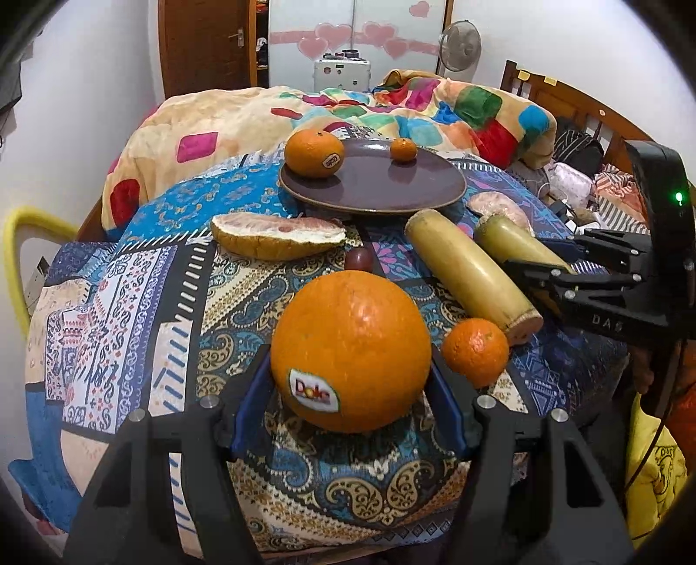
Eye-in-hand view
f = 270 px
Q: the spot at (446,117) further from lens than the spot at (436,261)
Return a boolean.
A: true
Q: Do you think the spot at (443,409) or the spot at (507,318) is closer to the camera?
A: Of the spot at (443,409) and the spot at (507,318), the lower depth value goes to the spot at (443,409).
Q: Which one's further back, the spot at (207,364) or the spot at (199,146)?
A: Of the spot at (207,364) and the spot at (199,146), the one with the larger depth is the spot at (199,146).
